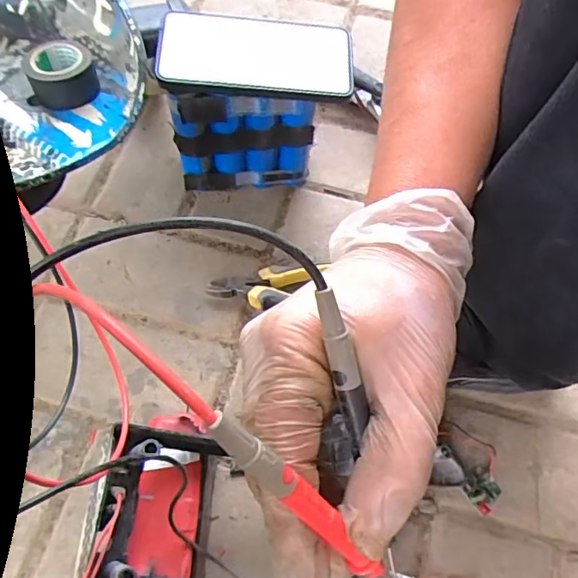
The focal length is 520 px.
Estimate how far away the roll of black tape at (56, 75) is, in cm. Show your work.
Endpoints: (25, 75), (97, 75)
Real size ≈ 5.2 cm
Size in pixels = 97 - 25 = 72 px
Depth = focal length × real size / size in pixels = 520 × 5.2 / 72 = 37.6 cm
